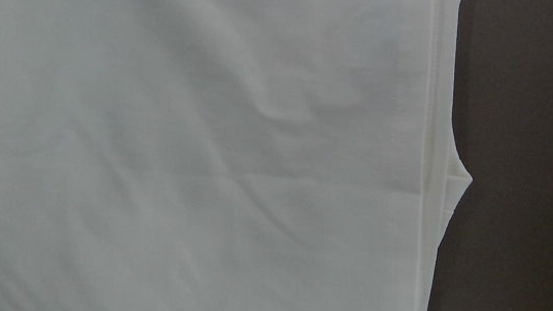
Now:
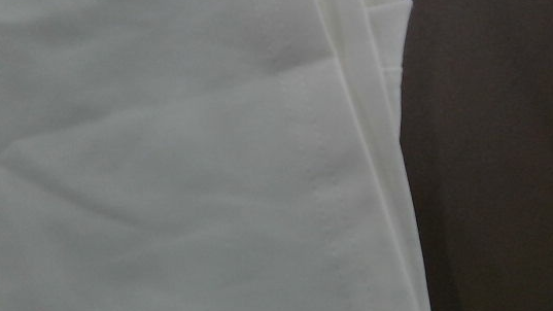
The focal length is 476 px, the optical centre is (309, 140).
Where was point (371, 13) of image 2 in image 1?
[448, 179]
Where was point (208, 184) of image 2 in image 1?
[334, 233]
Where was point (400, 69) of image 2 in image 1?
[452, 212]
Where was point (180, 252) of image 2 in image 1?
[309, 261]
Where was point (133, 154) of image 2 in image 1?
[303, 204]
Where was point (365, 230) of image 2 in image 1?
[403, 287]
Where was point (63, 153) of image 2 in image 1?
[269, 190]
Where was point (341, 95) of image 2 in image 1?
[417, 215]
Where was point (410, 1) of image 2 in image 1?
[471, 179]
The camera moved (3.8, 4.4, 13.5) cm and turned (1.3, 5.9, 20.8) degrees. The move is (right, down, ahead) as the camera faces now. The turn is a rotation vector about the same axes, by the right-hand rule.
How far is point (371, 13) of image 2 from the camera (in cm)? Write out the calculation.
Same point in image 1: (448, 179)
Lens distortion: small
Corrected for the turn = (448, 179) rotated by (-1.3, -5.9, -20.8) degrees = (404, 147)
Parallax in y = 147 - 13 = 134 px
Pixels from centre = 147 - 140 = 7 px
Depth = (focal length × move down - pixels from centre × move ahead) / parallax = (476 × 4.4 - 7 × 13.5) / 134 = (2094.4 - 94.5) / 134 = 1999.9 / 134 = 14.9 cm
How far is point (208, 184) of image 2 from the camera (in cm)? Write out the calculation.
Same point in image 1: (334, 233)
Lens distortion: small
Corrected for the turn = (334, 233) rotated by (-1.3, -5.9, -20.8) degrees = (319, 237)
Parallax in x = 319 - 208 = 111 px
Pixels from centre = 319 - 309 = 10 px
Depth = (focal length × move right - pixels from centre × move ahead) / parallax = (476 × 3.8 - 10 × 13.5) / 111 = (1808.8 - 135) / 111 = 1673.8 / 111 = 15.1 cm
